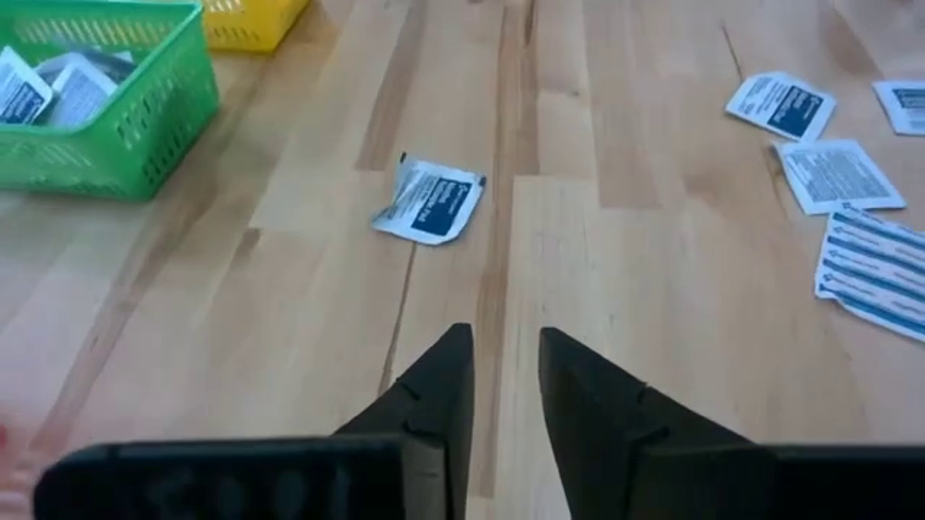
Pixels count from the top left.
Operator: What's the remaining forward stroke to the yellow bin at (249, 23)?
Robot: about 24.4 centimetres
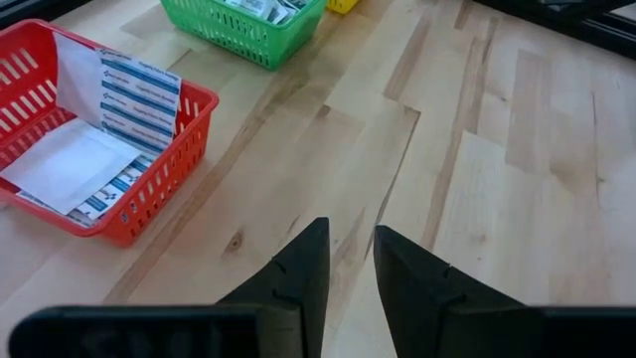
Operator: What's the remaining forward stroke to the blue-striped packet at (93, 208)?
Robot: about 8.1 centimetres
